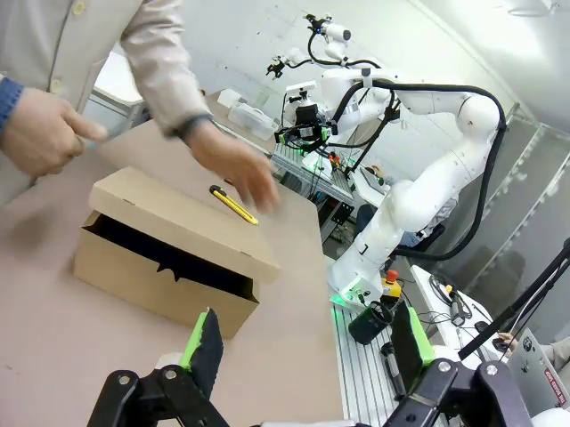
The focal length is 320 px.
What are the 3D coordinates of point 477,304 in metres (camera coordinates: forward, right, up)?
(1.333, 0.927, -0.416)

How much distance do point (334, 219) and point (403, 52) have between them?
221.4 centimetres

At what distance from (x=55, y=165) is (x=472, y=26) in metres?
3.439

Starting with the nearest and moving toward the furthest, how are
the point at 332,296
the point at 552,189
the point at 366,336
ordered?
the point at 366,336
the point at 332,296
the point at 552,189

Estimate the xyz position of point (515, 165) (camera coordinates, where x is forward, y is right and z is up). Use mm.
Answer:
(2887, 2517, 588)

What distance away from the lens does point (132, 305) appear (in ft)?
1.263

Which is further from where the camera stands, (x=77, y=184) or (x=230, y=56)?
(x=230, y=56)

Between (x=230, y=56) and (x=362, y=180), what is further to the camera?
(x=230, y=56)

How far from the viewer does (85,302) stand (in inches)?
13.50

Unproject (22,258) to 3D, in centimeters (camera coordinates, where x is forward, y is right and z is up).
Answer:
(32.2, -34.5, -5.2)

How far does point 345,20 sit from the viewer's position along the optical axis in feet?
9.344

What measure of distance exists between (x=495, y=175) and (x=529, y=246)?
3.340 feet

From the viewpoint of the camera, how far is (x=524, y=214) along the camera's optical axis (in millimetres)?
2606

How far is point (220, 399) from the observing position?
1.139ft

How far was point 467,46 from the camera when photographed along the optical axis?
286.7 centimetres

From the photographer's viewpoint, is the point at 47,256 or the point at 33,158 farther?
the point at 47,256

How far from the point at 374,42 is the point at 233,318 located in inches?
132.64

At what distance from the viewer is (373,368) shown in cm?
76.5

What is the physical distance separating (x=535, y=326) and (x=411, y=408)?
118.72 inches

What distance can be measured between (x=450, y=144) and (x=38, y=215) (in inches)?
158.03

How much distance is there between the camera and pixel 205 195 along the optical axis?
72.4 cm

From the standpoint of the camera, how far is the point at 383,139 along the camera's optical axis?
11.445 feet

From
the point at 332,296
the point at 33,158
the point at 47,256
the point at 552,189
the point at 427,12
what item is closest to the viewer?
the point at 33,158
